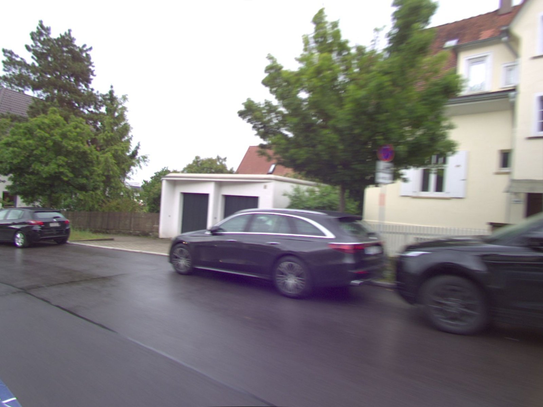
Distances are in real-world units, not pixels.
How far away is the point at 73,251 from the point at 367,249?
10903mm

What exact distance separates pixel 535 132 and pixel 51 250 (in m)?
16.2

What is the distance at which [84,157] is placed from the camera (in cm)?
1542

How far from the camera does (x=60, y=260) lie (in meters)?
9.55

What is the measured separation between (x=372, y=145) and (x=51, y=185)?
1413cm

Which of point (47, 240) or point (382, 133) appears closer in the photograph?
point (382, 133)

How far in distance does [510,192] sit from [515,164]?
5.09 feet

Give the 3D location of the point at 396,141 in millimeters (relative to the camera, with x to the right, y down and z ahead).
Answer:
(2799, -1350, 7830)

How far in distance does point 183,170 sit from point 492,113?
14.4 meters

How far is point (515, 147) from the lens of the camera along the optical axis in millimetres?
11422

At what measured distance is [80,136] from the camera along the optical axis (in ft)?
53.7

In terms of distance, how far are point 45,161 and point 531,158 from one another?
18.3m

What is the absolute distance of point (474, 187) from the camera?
39.8ft

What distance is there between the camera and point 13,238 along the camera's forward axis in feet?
38.7

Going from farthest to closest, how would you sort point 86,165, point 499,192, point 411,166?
point 86,165 > point 499,192 > point 411,166

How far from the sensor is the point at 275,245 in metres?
5.89

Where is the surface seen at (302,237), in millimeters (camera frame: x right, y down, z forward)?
(509, 543, 5628)

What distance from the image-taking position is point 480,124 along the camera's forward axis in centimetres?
1211

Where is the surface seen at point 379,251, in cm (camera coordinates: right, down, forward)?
(182, 79, 585)

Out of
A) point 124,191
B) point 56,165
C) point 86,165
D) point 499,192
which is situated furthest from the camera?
point 124,191

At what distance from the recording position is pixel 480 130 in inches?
475

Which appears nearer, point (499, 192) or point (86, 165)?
point (499, 192)

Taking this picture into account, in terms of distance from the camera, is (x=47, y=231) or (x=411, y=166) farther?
(x=47, y=231)
